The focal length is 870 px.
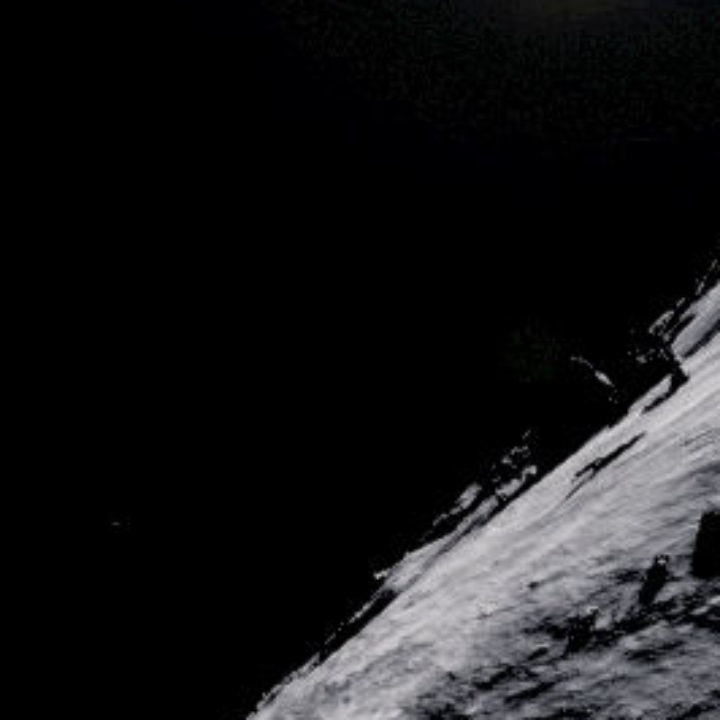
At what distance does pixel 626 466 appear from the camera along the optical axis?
91.2 feet

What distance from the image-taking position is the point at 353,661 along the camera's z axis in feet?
97.8

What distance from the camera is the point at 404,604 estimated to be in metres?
38.7

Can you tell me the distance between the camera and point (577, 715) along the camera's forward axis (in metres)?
11.9

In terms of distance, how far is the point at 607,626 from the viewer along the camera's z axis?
47.5 feet

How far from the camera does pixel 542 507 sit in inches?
1534
